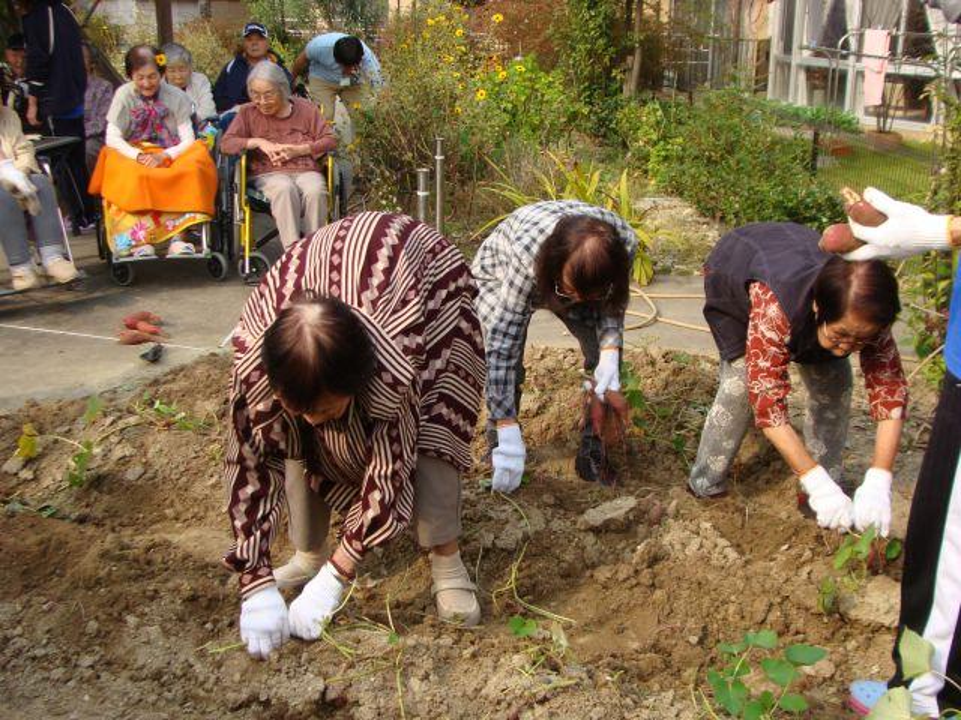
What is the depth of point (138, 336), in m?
5.160
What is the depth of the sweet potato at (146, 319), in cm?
537.1
